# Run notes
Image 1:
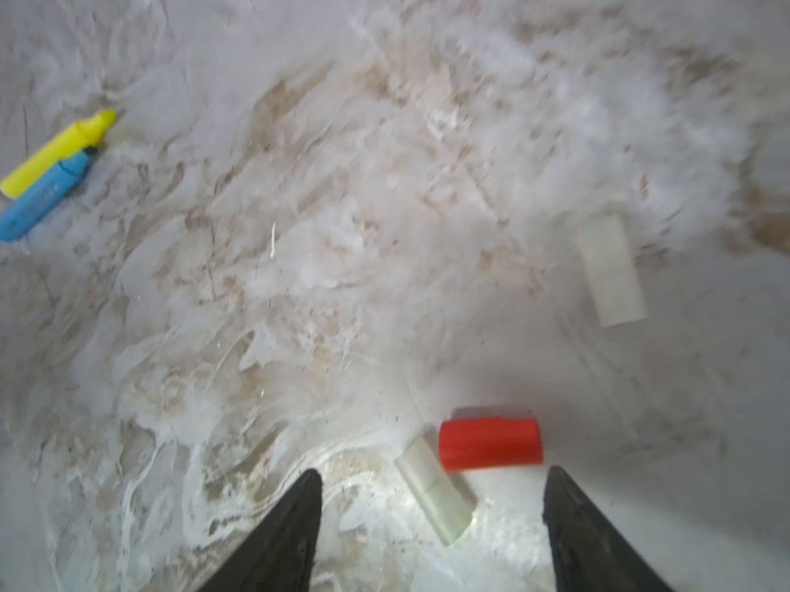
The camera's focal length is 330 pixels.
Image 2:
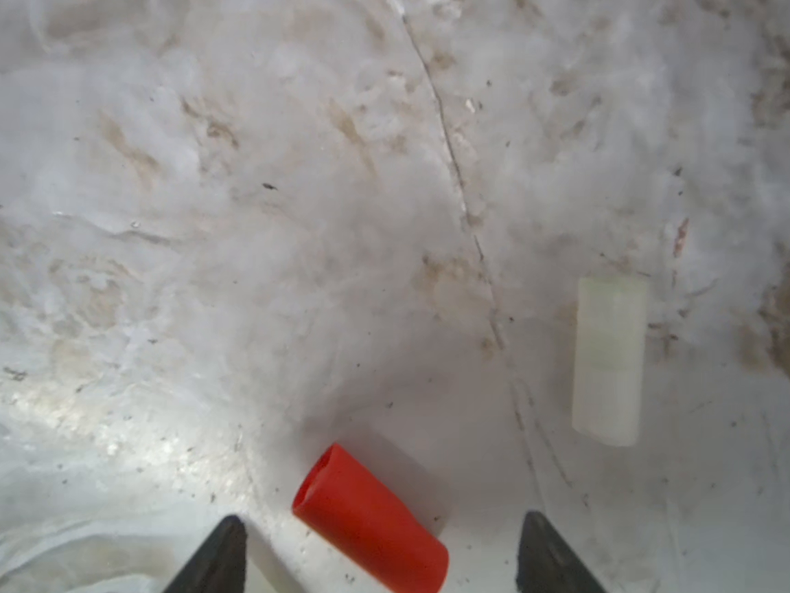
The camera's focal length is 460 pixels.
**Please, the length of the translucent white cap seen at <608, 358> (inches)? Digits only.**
1.6

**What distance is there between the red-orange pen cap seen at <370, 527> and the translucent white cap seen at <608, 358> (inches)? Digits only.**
2.8

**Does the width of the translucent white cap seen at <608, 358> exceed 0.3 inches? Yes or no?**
Yes.

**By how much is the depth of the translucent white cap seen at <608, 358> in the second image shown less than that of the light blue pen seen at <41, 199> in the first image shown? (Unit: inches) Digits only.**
4.9

